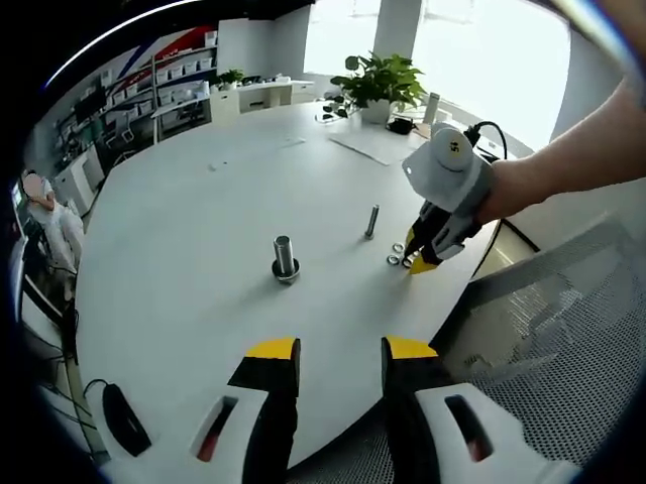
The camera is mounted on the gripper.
Q: depth check: point <316, 376> beyond point <202, 144>?
A: No.
Q: Need the closer of point <450, 180> and point <372, 159> to the camera. Reply in plain English.
A: Of point <450, 180> and point <372, 159>, the shallower in depth is point <450, 180>.
Q: If I drew a straight line from point <372, 159> to point <316, 376>, how long would it be? Reply in plain English.
A: The distance from point <372, 159> to point <316, 376> is 0.536 m.
Q: Could you tell me how far apart point <450, 180> and point <264, 385> really are? Reply in plain English.
A: In the real scene, point <450, 180> and point <264, 385> are separated by 0.192 m, point to point.
Q: is point <378, 184> behind point <386, 279> depth-wise
A: Yes.
Q: How far back from the lens is point <264, 385>? Reply in plain English.
A: The estimated depth of point <264, 385> from the camera is 0.065 m.
